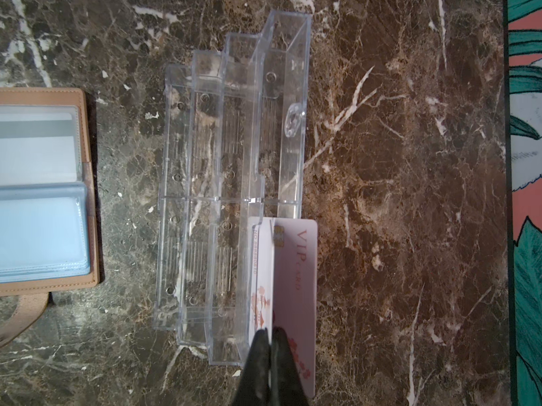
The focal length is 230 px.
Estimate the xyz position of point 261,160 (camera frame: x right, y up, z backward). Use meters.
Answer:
(-0.010, 0.038, -0.226)

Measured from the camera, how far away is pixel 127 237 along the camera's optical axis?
204mm

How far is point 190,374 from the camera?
0.688 ft

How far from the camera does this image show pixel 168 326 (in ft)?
0.681

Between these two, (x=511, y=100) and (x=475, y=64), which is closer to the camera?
(x=475, y=64)

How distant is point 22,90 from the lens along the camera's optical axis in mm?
187

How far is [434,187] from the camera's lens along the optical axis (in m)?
0.257

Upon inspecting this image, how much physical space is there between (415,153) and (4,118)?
38.1 centimetres

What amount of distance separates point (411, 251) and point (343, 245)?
0.080 meters

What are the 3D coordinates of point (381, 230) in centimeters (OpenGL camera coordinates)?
(11.8, -2.8, -24.5)

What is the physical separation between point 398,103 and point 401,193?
0.091 meters

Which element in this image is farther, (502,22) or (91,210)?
(502,22)

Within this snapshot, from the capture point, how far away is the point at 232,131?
0.726 ft

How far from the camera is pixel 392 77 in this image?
251 millimetres

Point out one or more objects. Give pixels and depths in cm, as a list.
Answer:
- whitish VIP card (297, 266): 12.1 cm
- card holder (15, 94): 18.6 cm

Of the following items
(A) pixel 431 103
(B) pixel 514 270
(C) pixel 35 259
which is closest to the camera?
(C) pixel 35 259

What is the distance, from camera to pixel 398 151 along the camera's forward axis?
251mm
